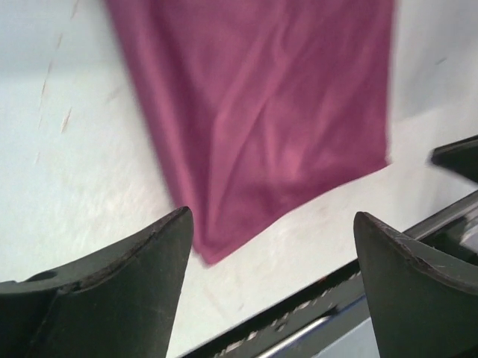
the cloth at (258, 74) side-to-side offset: 1.0 cm to the left
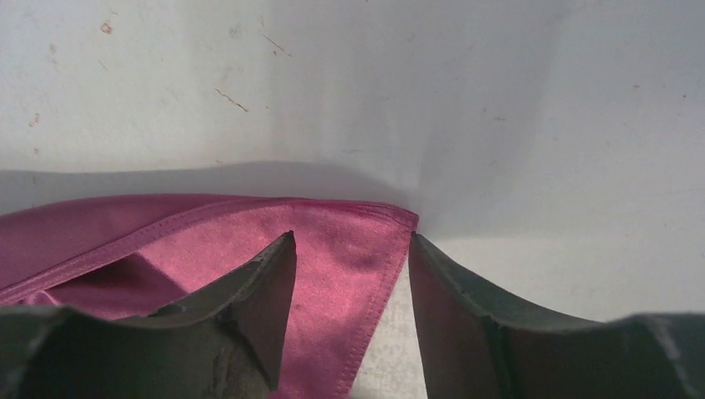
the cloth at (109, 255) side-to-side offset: 10.5 cm to the left
